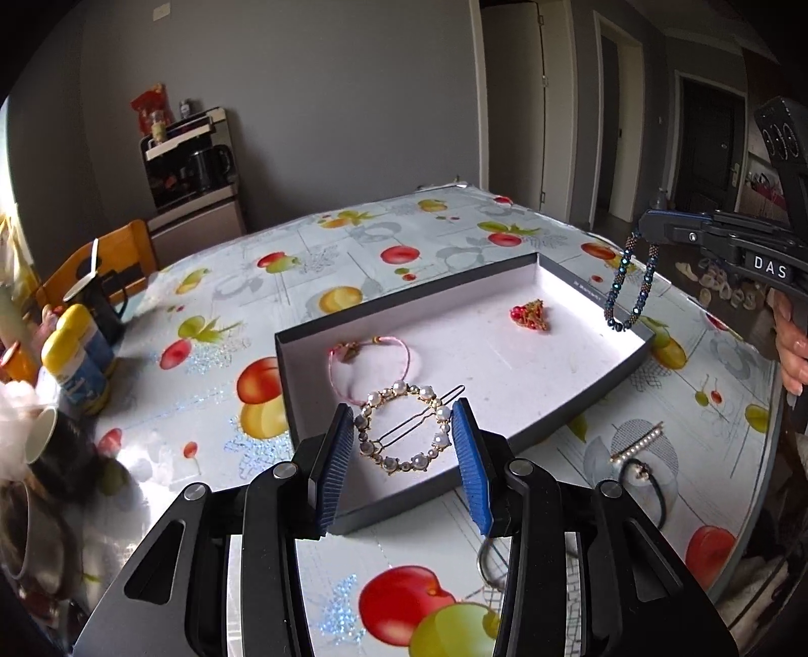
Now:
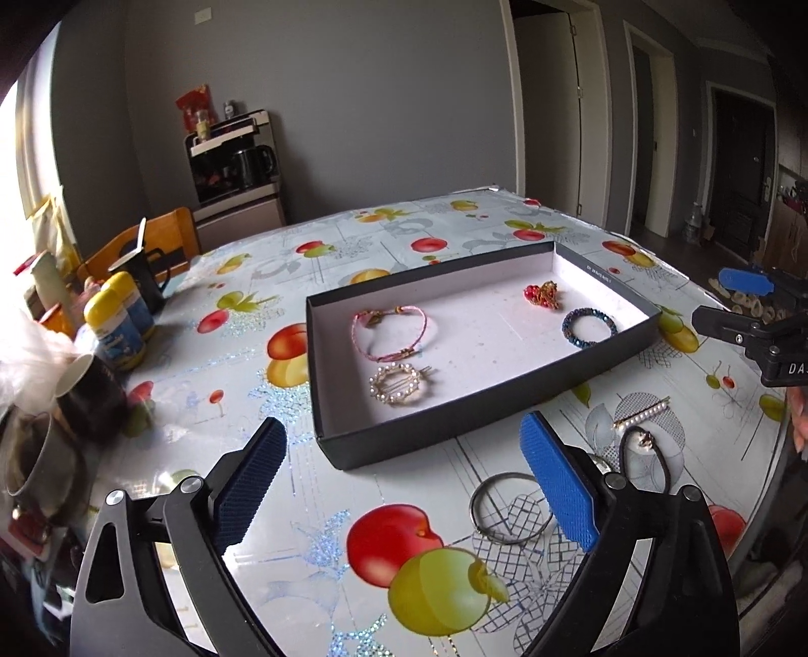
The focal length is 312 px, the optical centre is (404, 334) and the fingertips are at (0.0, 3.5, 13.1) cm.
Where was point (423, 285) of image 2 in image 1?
[401, 310]
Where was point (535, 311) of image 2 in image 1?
[522, 334]
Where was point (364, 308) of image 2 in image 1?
[339, 340]
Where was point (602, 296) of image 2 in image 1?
[589, 312]
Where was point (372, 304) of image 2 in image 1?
[347, 335]
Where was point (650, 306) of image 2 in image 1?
[642, 327]
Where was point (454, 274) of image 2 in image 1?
[434, 296]
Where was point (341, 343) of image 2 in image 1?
[317, 386]
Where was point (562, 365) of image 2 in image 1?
[563, 405]
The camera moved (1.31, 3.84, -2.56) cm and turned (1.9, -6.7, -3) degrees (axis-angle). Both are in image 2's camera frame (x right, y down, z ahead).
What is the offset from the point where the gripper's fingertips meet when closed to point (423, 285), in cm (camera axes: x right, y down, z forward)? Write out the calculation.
Match in image 1: (401, 310)
Lens distortion: small
With the camera's turn undone = (401, 310) rotated by (-1.9, 6.7, 3) degrees = (439, 321)
Shift in y = 321 - 285 = 36 px
Pixels from centre = 321 - 334 = -13 px
Depth = (focal length * move down - pixels from centre * move ahead) / shift = (312 * 3.84 - (-13) * (-2.56)) / 36 = (1198.08 - 33.28) / 36 = 1164.8 / 36 = 32.4 cm
Right of the camera = (x - centre x) * depth / focal length = (423 - 404) * 32.4 / 312 = 2.0 cm
Down from the camera = (y - centre y) * depth / focal length = (285 - 334) * 32.4 / 312 = -5.1 cm
Offset = (right, down, depth) - fingertips = (2.0, -5.1, 32.4) - (0.0, 3.5, 13.1) = (2.0, -8.6, 19.3) cm
Between the fingers? no
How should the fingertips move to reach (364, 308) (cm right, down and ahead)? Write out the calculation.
Match in image 1: (339, 340)
Lens distortion: small
With the camera's turn undone = (339, 340) rotated by (-1.9, 6.7, 3) degrees = (376, 348)
Shift in y = 348 - 308 = 40 px
Pixels from centre = 348 - 334 = 14 px
Depth = (focal length * move down - pixels from centre * move ahead) / shift = (312 * 3.84 - 14 * (-2.56)) / 40 = (1198.08 - (-35.84)) / 40 = 1233.92 / 40 = 30.8 cm
Right of the camera = (x - centre x) * depth / focal length = (364 - 404) * 30.8 / 312 = -3.9 cm
Down from the camera = (y - centre y) * depth / focal length = (308 - 334) * 30.8 / 312 = -2.6 cm
Offset = (right, down, depth) - fingertips = (-3.9, -2.6, 30.8) - (0.0, 3.5, 13.1) = (-3.9, -6.1, 17.7) cm
Between the fingers? no
